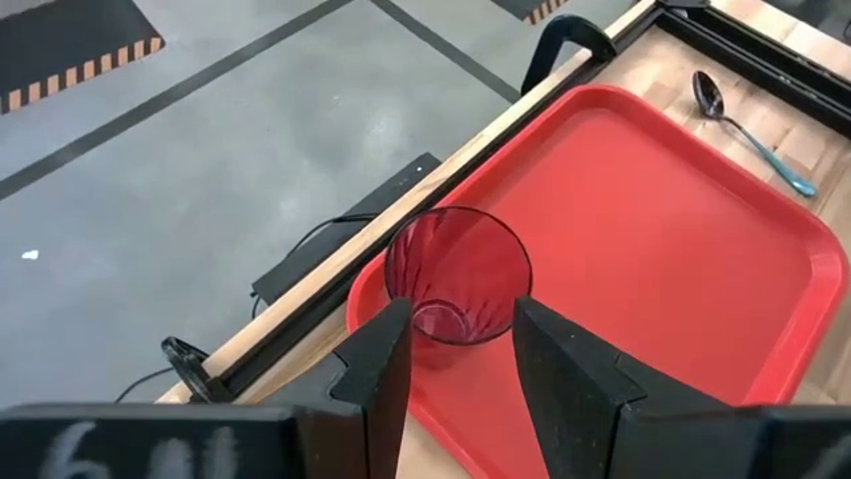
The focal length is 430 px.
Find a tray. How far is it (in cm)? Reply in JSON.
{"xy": [686, 264], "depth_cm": 46.1}
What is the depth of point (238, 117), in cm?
162.1
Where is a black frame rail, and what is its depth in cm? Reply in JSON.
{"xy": [778, 71], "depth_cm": 59.1}
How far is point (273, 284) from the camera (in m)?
0.793
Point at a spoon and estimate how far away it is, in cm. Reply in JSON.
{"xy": [708, 93], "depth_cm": 55.8}
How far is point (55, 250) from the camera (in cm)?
134.1
